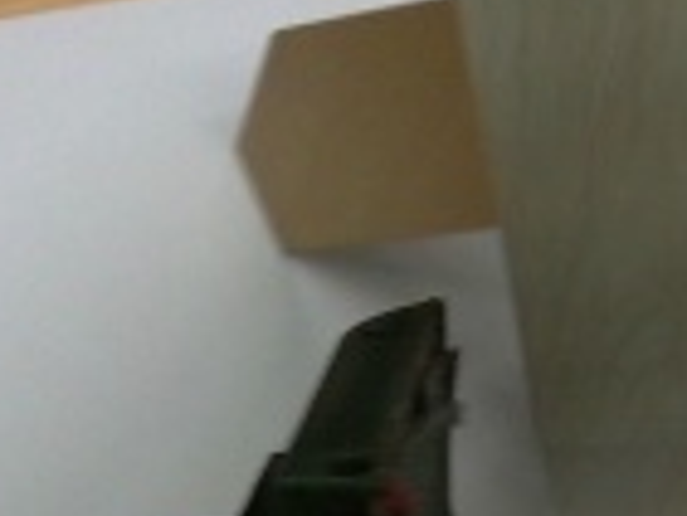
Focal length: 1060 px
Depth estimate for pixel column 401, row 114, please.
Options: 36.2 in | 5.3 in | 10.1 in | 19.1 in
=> 10.1 in
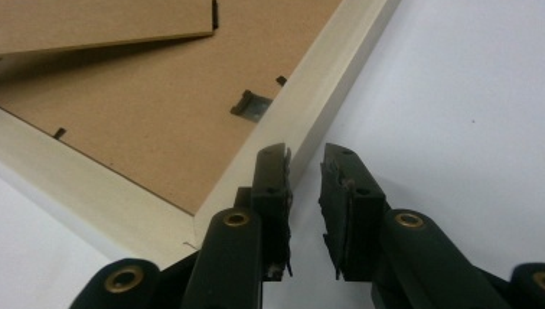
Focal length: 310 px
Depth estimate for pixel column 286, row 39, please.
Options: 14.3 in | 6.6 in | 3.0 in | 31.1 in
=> 6.6 in
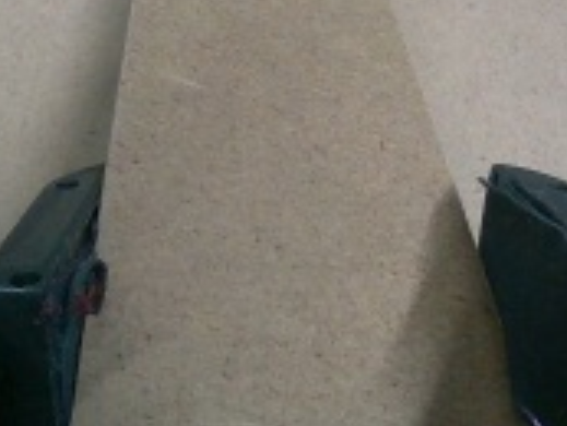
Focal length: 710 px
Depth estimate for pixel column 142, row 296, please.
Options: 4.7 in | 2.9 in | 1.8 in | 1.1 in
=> 2.9 in
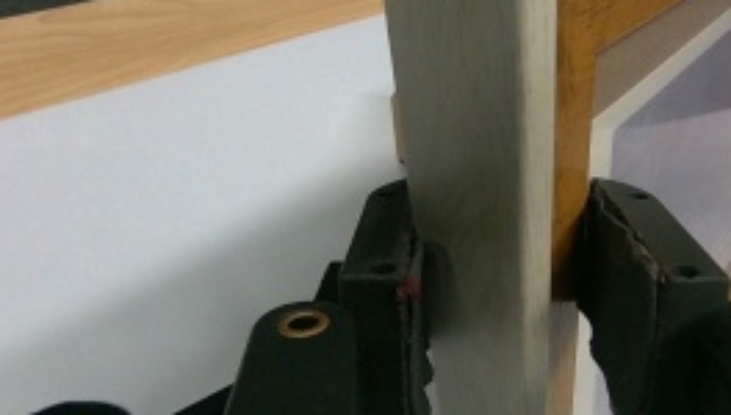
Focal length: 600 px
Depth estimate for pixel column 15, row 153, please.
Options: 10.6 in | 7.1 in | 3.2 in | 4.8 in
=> 10.6 in
